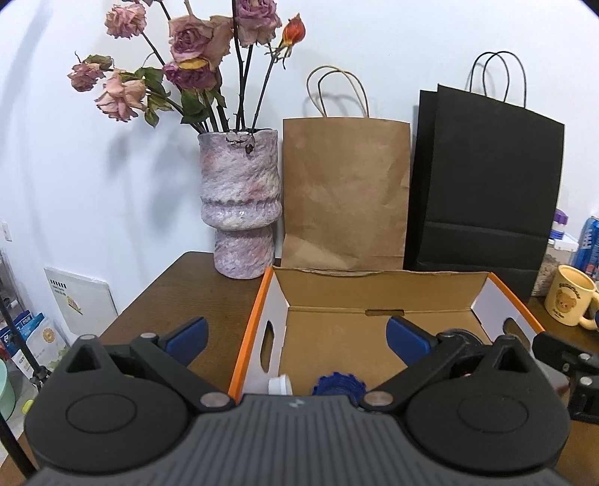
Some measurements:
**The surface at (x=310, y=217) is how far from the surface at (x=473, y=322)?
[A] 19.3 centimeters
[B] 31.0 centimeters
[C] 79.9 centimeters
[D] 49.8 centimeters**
B

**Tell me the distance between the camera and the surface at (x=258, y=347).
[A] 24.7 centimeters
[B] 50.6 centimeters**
A

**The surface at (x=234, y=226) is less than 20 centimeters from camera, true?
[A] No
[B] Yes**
A

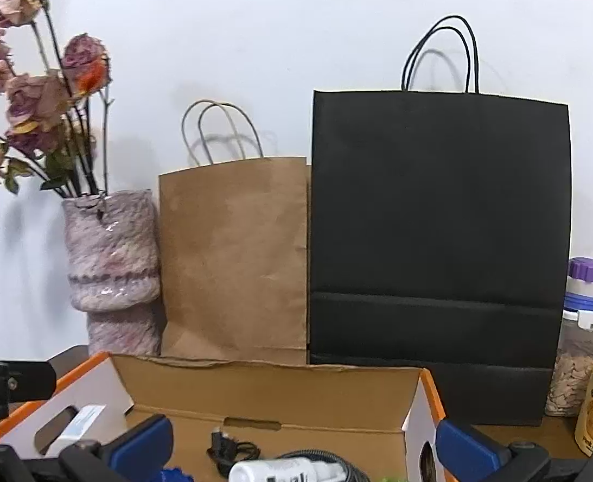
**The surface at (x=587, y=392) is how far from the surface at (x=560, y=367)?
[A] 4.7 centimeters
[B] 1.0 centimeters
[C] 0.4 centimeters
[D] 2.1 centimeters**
A

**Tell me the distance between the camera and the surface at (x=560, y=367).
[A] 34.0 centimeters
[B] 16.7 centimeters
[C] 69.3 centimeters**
A

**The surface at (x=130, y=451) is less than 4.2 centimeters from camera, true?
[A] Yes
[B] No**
B

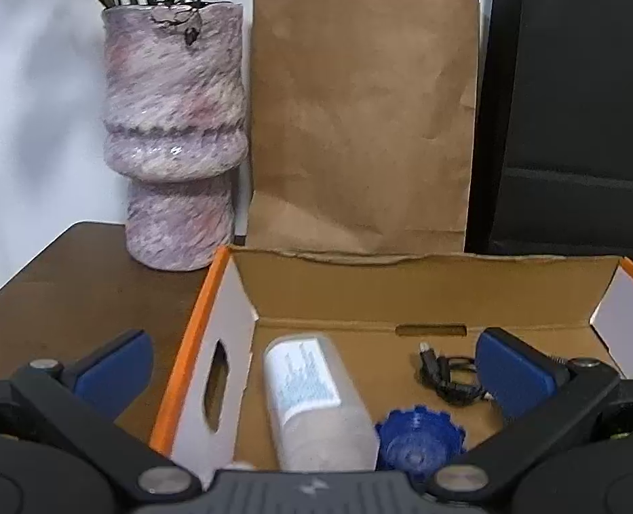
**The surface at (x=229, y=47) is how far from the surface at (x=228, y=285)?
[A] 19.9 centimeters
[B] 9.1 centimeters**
A

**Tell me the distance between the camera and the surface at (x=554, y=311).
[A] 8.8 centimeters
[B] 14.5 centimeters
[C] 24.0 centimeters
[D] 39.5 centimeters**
D

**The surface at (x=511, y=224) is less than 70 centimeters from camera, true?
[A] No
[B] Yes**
B

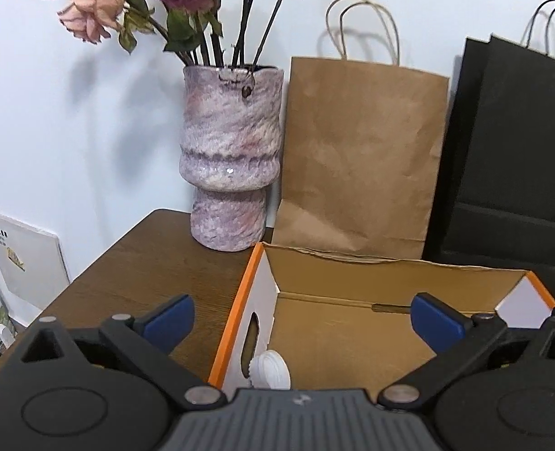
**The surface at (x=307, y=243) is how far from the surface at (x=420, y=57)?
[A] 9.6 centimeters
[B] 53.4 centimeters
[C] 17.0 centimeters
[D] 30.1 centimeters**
D

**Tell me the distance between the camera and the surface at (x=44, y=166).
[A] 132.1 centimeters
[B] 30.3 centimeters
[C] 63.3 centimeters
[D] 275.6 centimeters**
C

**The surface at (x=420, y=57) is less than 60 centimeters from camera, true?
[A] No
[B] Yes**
B

